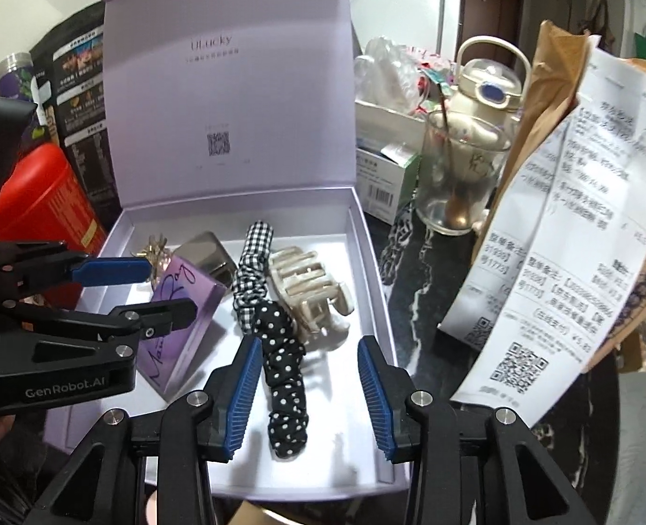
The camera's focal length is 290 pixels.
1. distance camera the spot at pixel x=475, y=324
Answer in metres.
approx. 0.173 meters
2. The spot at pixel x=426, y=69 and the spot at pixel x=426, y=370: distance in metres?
approx. 0.593 meters
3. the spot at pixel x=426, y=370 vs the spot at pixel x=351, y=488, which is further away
the spot at pixel x=426, y=370
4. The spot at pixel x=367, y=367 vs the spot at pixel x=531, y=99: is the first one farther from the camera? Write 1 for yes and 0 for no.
0
